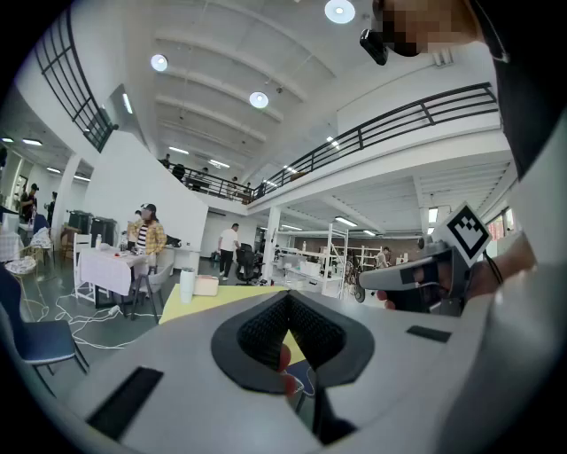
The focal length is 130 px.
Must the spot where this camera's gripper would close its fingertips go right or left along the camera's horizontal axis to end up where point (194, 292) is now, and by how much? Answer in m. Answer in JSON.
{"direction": "left", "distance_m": 0.705}

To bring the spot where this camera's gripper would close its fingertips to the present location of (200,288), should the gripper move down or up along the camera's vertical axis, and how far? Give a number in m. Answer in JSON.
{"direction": "down", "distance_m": 0.451}

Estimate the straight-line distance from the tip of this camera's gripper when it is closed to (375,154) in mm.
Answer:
2272

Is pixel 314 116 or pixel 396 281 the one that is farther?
pixel 314 116

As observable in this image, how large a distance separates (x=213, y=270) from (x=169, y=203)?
265.9 centimetres

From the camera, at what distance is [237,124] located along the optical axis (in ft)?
16.960

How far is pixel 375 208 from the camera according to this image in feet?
11.617

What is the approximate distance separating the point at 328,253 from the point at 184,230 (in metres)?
3.755

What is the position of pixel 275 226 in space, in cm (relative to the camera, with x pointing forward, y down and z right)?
(397.7, 8.8, -30.9)

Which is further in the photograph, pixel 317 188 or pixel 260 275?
pixel 260 275

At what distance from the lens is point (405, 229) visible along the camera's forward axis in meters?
4.972

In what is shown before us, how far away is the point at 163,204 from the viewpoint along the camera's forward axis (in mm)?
2924

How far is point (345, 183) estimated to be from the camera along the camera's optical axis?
2.132 meters

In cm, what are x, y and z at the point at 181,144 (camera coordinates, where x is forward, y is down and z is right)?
(622.4, -479.1, -634.3)

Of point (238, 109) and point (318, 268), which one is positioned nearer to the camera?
point (318, 268)

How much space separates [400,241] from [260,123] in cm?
852.2

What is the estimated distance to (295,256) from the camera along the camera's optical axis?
3.092 meters

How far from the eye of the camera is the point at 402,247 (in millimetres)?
4978

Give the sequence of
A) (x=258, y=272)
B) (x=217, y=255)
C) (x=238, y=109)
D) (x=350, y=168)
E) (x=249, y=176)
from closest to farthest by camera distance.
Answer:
1. (x=350, y=168)
2. (x=258, y=272)
3. (x=238, y=109)
4. (x=217, y=255)
5. (x=249, y=176)

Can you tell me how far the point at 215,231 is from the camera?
6152 millimetres

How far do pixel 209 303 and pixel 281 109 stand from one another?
20.713 ft

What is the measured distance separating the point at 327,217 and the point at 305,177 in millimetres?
3076

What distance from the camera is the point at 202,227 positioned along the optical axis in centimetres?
363.0

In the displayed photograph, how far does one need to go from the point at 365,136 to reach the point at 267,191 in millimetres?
4596

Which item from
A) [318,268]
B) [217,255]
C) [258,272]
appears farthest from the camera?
[217,255]

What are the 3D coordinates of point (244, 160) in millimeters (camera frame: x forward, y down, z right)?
(7937, -4091, -2658)

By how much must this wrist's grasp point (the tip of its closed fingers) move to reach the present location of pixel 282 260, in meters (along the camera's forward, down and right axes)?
(2.971, 0.811, -0.085)
